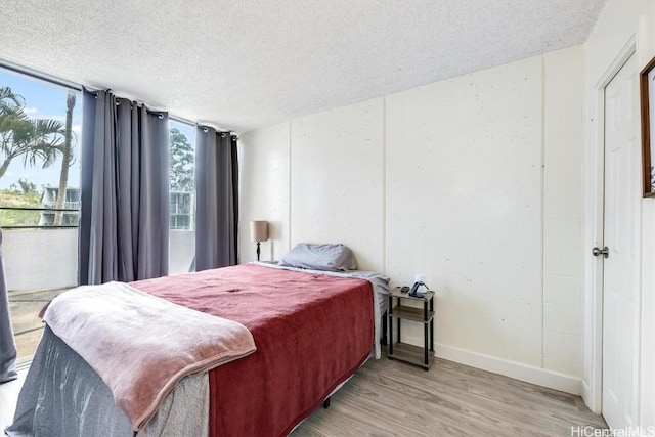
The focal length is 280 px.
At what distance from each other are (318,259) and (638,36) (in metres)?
2.55

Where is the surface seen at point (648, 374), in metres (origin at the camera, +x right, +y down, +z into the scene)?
(1.33, 0.64, 1.14)

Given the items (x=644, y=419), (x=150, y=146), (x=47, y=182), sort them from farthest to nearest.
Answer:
(x=150, y=146)
(x=47, y=182)
(x=644, y=419)

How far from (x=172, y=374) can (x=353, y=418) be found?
123 cm

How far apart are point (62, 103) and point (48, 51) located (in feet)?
2.46

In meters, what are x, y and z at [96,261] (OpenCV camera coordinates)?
(-2.17, 0.40, 2.59)

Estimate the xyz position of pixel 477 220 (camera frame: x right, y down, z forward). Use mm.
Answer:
(1278, 17, 2354)

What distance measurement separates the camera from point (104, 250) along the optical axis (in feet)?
8.78

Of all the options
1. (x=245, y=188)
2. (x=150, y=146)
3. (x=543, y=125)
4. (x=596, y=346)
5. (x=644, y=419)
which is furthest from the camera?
(x=245, y=188)

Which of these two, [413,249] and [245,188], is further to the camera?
[245,188]

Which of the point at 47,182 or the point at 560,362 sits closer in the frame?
the point at 560,362

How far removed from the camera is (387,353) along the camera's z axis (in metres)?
2.50

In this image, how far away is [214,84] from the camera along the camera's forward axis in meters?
2.61

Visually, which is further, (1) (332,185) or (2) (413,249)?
(1) (332,185)

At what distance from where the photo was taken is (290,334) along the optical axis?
146 centimetres

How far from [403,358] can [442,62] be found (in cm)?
249

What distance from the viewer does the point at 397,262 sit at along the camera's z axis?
273cm

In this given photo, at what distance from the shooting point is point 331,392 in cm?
174

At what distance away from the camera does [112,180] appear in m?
2.73

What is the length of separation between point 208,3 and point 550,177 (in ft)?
8.51

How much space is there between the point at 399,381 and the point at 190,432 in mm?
1610

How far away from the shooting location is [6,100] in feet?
7.64

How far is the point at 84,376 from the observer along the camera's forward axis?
1269 millimetres
